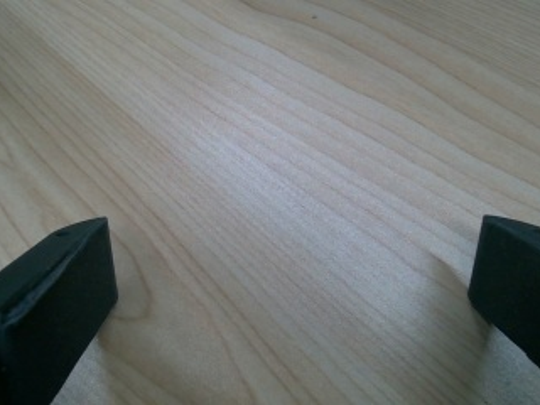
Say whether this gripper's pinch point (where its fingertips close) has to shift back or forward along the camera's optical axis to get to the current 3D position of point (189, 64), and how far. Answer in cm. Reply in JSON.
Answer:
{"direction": "forward", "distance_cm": 3.0}

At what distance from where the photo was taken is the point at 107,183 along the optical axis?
4.58 inches

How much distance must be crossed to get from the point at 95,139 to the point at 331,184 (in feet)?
0.269

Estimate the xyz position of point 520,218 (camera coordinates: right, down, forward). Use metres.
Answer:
(0.078, 0.005, 0.116)

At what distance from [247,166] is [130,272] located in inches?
1.92

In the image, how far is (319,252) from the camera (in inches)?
4.26

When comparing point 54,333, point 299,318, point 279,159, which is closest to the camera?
point 54,333

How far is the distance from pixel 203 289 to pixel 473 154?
10.0cm

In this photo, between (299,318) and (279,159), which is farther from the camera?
(279,159)

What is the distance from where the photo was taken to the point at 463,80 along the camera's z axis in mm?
143

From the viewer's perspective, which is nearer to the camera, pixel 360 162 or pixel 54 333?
pixel 54 333

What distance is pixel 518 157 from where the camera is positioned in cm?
12.7

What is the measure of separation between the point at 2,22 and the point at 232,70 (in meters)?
0.102

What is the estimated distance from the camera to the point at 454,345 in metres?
0.098

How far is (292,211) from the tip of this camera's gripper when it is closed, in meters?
0.005

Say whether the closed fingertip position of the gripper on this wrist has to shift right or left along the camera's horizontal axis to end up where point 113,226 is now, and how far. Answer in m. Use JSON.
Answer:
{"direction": "left", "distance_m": 0.052}

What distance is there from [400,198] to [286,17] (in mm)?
94

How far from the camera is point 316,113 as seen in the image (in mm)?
133

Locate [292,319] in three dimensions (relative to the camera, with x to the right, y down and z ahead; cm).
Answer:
(0.6, 3.2, 9.9)

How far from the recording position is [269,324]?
0.322ft

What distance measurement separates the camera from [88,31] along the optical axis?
5.90 inches

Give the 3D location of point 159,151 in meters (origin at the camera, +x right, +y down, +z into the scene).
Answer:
(-0.037, -0.017, 0.123)

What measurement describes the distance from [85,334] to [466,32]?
176 mm

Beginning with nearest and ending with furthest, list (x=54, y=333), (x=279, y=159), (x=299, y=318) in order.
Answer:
(x=54, y=333) → (x=299, y=318) → (x=279, y=159)

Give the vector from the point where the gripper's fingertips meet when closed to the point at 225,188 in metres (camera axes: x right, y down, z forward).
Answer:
(-0.019, -0.011, 0.004)

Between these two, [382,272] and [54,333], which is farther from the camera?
[382,272]

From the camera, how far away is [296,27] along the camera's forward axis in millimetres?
155
